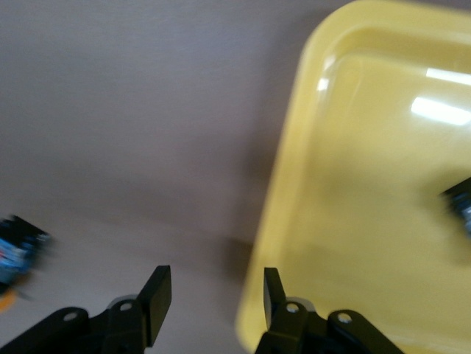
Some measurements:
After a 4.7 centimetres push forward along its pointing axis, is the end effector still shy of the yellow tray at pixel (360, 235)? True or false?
true
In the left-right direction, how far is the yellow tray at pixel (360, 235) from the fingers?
It comes to 10.9 centimetres right.
